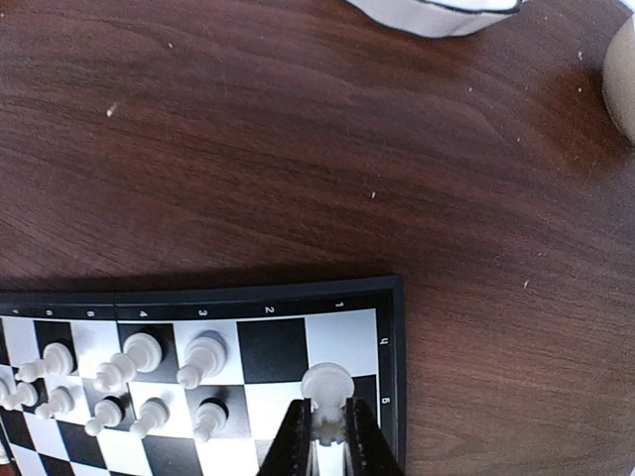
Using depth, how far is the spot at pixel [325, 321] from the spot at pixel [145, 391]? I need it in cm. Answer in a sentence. From the spot at pixel [325, 321] to the spot at pixel [145, 391] it is 10.1 cm.
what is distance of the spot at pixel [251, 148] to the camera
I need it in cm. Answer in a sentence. Looking through the camera, the spot at pixel [251, 148] is about 16.7 cm away.
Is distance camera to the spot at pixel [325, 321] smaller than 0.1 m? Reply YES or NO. NO
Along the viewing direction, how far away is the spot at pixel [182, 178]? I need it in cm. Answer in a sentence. The depth of the spot at pixel [182, 178] is 16.4 cm.
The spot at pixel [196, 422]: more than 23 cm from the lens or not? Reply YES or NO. NO
